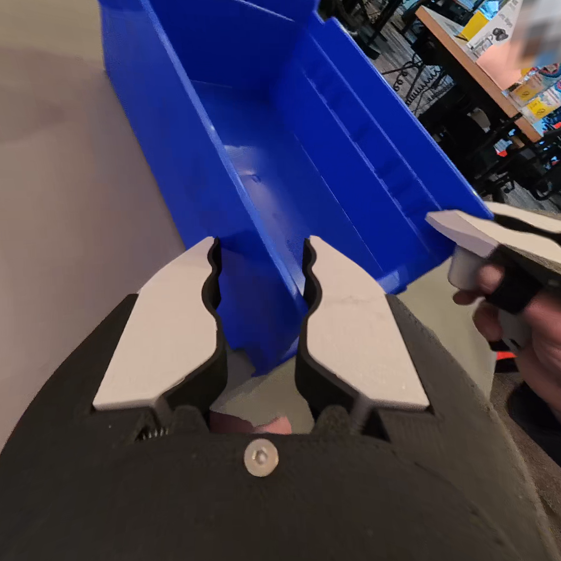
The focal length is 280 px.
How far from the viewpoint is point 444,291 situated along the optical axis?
1.175ft

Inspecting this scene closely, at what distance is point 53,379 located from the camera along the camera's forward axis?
2.50 inches

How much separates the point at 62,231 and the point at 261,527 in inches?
7.29

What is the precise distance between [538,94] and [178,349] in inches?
71.81

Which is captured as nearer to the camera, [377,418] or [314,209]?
[377,418]

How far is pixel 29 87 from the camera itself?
182mm

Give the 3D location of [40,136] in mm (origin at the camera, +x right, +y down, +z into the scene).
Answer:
(-163, -97, 173)

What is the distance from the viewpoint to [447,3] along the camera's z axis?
14.669ft

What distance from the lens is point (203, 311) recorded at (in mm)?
84

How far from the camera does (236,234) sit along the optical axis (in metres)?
0.129

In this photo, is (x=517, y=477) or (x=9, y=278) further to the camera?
(x=9, y=278)

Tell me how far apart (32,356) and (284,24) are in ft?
1.133

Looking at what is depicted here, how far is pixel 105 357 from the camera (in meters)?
0.069

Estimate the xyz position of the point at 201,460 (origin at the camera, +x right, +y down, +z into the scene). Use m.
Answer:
(-0.014, 0.031, 0.050)

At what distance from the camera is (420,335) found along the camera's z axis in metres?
0.081

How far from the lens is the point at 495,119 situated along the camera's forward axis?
51.77 inches

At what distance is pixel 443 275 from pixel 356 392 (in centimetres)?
36.2

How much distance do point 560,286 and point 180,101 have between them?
249 millimetres

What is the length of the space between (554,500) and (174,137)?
2.272 metres

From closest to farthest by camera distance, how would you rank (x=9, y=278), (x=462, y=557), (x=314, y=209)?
(x=462, y=557) < (x=9, y=278) < (x=314, y=209)

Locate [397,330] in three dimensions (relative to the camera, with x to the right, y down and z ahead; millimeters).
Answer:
(32, 14, 82)

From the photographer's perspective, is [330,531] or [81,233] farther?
[81,233]

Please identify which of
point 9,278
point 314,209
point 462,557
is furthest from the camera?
point 314,209
